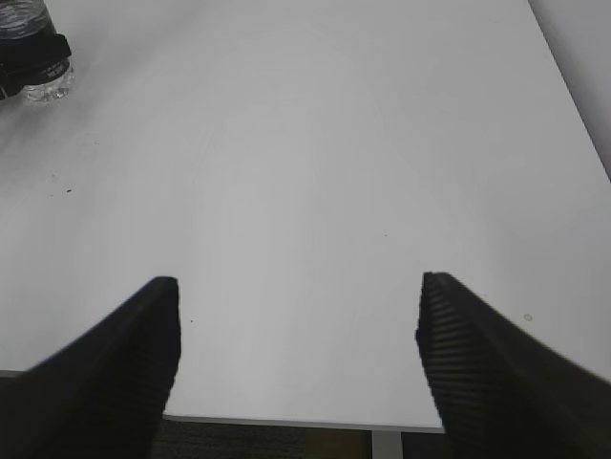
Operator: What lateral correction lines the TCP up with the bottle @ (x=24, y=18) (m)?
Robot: 0.239 m left.
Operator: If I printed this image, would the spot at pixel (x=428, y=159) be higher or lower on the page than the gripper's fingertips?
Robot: Higher.
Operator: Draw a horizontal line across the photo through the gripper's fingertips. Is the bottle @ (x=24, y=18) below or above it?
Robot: Above.
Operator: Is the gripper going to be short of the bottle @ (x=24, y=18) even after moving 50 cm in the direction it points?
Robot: no
